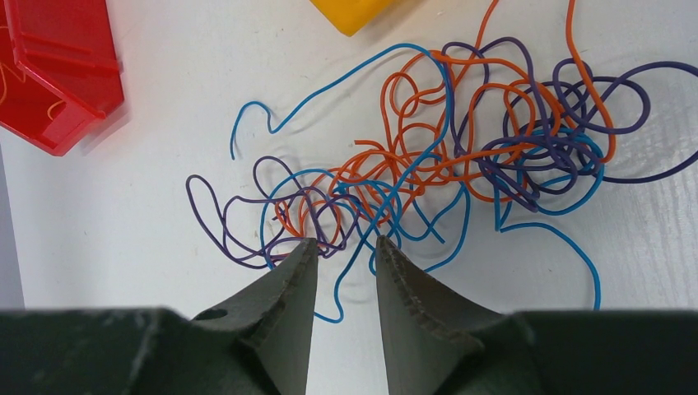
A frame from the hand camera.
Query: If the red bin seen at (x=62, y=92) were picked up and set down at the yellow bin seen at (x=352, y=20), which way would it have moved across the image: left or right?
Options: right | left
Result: right
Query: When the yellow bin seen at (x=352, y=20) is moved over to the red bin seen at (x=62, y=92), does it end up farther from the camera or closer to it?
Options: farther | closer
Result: farther
